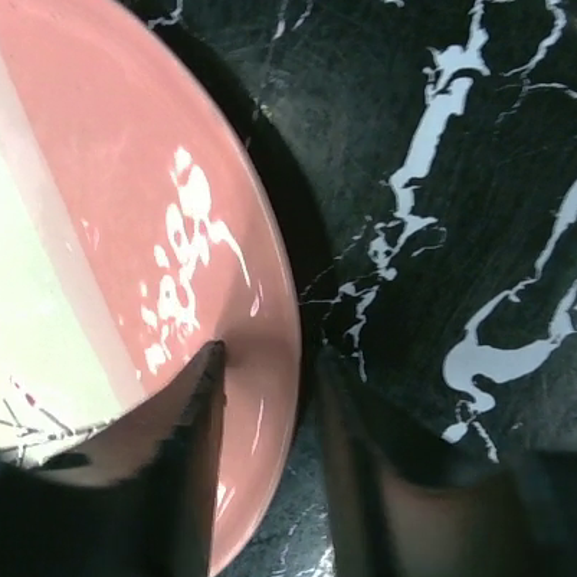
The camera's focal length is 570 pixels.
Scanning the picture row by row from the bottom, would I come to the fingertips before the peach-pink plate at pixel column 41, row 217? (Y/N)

Y

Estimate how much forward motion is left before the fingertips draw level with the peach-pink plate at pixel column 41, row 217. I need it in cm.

Around 3.7 centimetres

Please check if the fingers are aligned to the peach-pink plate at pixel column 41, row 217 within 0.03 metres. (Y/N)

N

